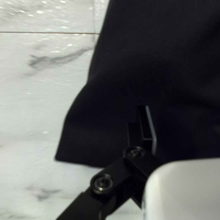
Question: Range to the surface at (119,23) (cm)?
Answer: 18.8

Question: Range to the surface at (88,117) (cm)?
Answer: 20.8

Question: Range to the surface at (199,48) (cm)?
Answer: 17.8

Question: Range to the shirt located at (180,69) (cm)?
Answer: 18.4

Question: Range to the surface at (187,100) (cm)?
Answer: 19.5

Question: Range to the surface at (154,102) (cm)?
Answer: 19.8

